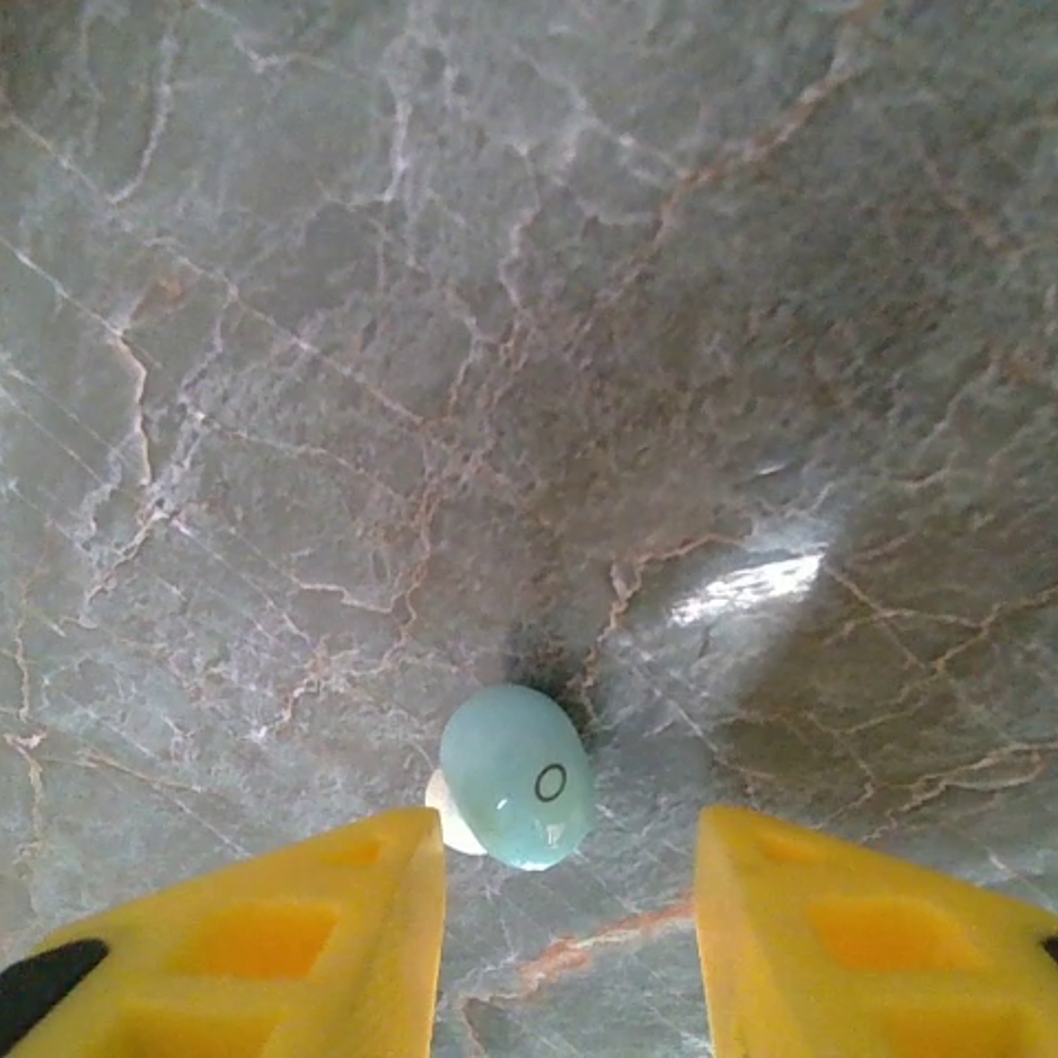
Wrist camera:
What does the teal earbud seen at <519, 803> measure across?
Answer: About 1.7 cm
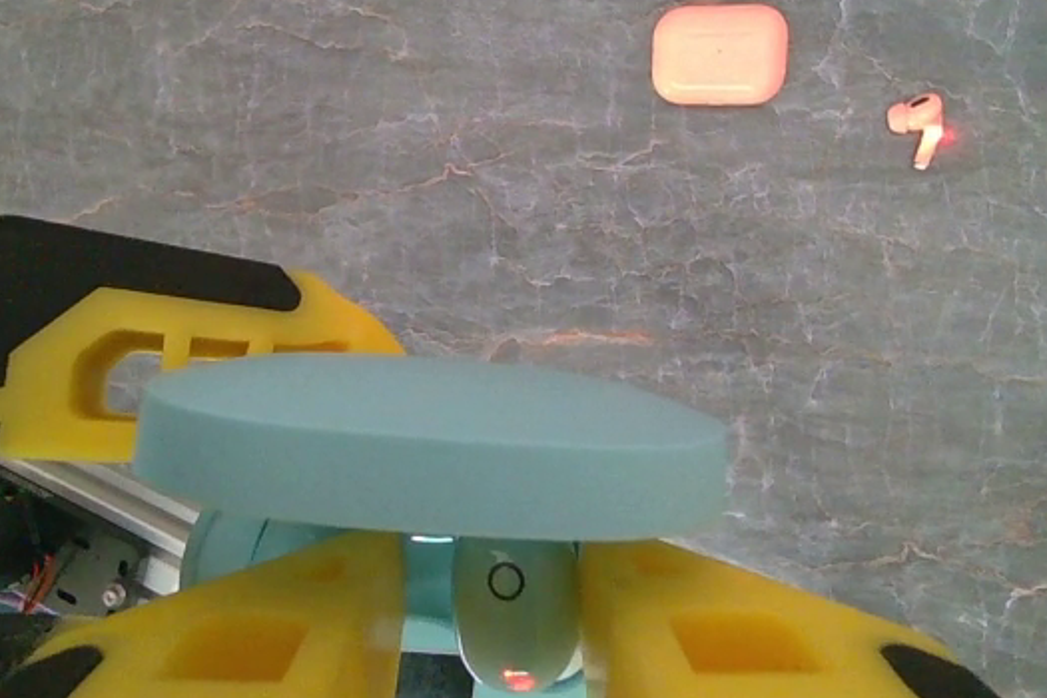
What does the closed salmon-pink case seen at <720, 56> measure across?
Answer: About 6.1 cm
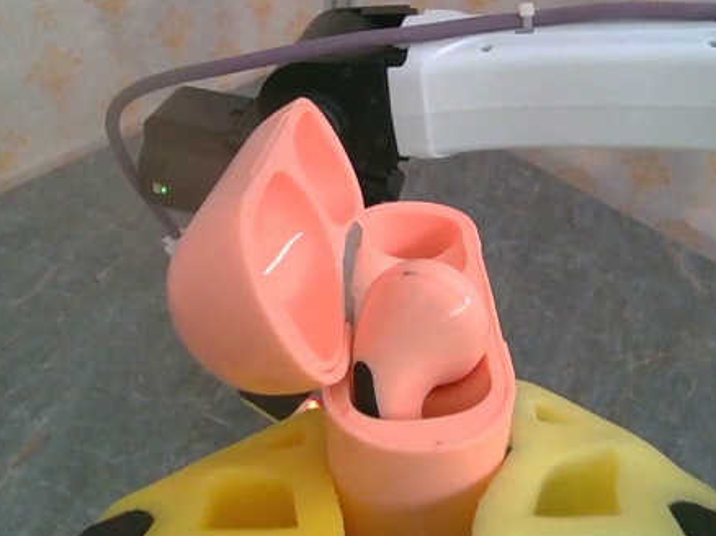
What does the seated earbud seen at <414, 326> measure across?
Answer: About 1.4 cm
